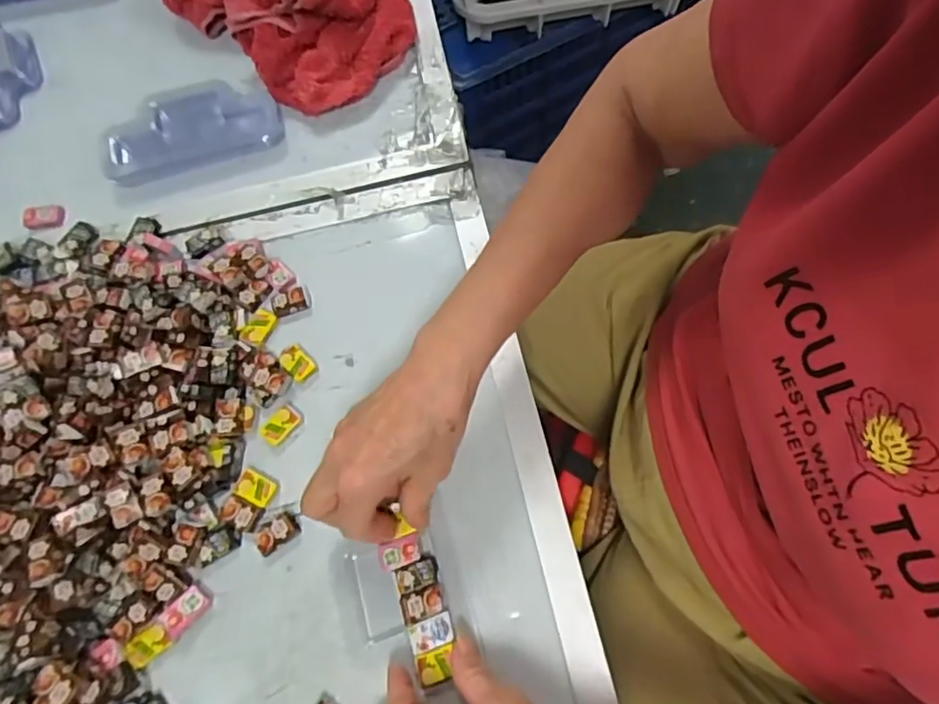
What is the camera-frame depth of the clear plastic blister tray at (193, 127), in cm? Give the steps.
Opposite edges: (103, 151), (278, 105)
Actual size across the line of sight ~ 15.1 cm
Size in pixels = sqrt((278 - 103)**2 + (151 - 105)**2) = 181 px
Focal length ~ 590 px
Distance from the camera = focal length * actual size / size in pixels = 590 * 15.1 / 181 = 49.2 cm
